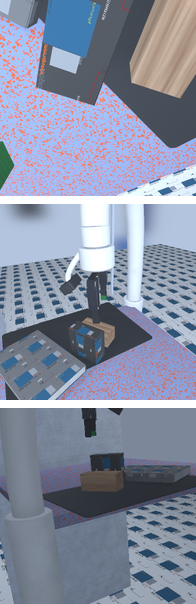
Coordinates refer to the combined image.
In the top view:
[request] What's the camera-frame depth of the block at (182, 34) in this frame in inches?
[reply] The z-distance from the camera to the block at (182, 34) is 5.8 inches.
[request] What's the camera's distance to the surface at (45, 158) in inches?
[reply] Measured from the camera, the surface at (45, 158) is 12.7 inches away.
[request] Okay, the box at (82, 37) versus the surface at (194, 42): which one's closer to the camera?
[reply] Of the two, the box at (82, 37) and the surface at (194, 42), the one nearest the camera is the box at (82, 37).
